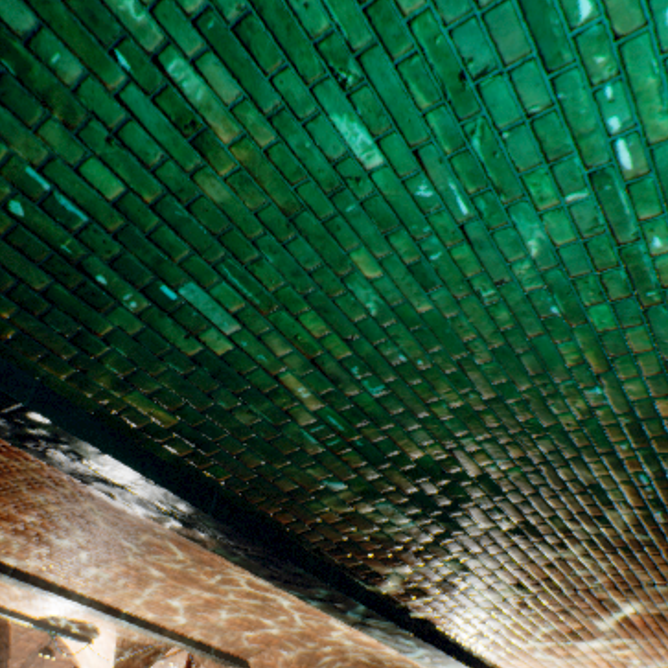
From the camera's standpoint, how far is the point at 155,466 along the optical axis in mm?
3077

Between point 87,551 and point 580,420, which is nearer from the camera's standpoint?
point 580,420

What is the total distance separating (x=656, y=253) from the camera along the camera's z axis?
202 cm

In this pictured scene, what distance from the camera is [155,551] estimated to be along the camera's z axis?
6.05 metres

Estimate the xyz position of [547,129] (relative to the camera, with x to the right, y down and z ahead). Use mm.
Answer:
(553, -522, 1767)

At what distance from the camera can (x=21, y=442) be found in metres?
2.95

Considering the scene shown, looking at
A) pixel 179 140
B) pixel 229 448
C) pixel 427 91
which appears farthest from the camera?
pixel 229 448

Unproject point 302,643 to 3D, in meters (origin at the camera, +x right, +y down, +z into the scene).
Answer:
(-0.48, 4.77, 8.43)

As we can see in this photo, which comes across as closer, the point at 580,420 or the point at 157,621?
the point at 580,420

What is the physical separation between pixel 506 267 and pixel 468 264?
127mm

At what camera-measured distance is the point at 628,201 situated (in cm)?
190

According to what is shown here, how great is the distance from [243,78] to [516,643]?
5.39 m

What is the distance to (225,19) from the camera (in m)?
1.64

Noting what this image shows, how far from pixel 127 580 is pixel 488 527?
534cm

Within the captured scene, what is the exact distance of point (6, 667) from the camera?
47.5ft

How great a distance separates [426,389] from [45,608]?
38.0 feet

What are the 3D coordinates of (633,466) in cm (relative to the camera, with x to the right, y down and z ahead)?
(144, 67, 300)

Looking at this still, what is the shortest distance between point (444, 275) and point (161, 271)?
3.43 ft

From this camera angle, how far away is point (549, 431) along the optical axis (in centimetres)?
287

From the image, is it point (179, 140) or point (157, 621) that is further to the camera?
point (157, 621)

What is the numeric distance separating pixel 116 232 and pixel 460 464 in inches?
82.0

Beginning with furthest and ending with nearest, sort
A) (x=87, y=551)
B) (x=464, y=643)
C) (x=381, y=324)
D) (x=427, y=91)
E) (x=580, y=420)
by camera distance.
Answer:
(x=87, y=551) > (x=464, y=643) > (x=580, y=420) > (x=381, y=324) > (x=427, y=91)

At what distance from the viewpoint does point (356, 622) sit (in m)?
4.83
